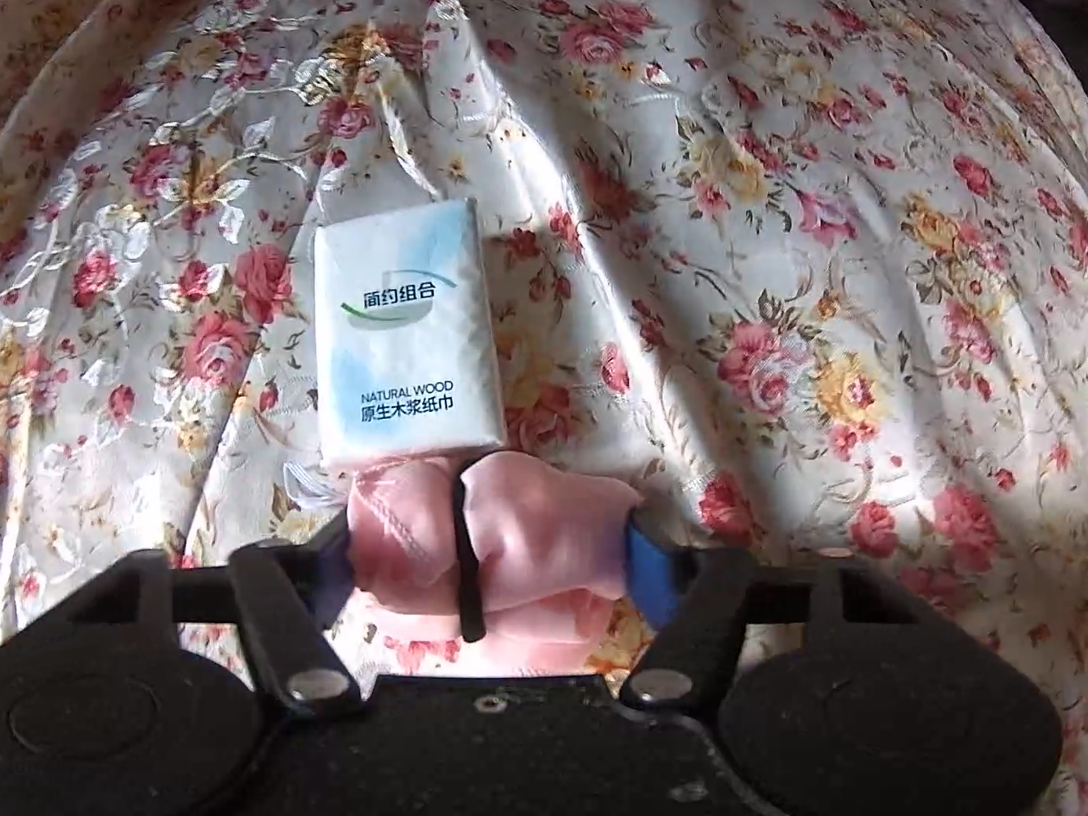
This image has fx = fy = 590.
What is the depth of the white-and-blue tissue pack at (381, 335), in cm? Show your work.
Real span ~ 5.0 cm
Opposite edges: (317, 343), (490, 322)
Apparent span = sqrt((490 - 317)**2 + (343 - 322)**2) = 174 px
Depth = focal length * real span / apparent span = 590 * 5.0 / 174 = 17.0 cm
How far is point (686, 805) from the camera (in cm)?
3.9
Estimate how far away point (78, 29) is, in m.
0.21
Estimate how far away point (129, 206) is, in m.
0.20
